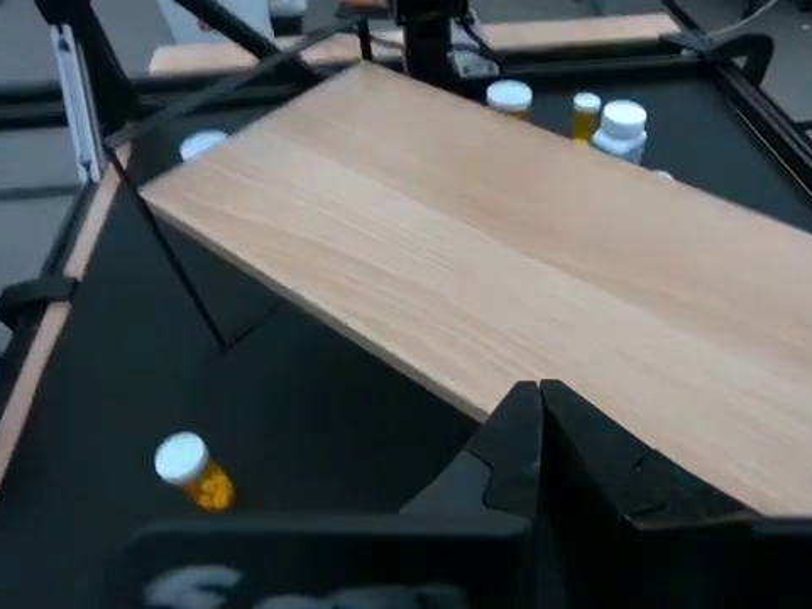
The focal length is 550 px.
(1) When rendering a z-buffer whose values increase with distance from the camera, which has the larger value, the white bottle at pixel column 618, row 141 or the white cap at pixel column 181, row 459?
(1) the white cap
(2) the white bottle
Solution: 2
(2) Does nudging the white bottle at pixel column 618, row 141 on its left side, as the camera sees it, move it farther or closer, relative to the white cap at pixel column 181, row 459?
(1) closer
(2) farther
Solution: 2
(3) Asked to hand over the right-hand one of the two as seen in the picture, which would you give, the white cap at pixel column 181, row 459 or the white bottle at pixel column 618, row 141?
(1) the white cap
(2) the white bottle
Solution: 2
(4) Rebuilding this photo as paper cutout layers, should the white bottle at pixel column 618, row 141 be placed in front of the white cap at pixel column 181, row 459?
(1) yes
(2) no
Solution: 2
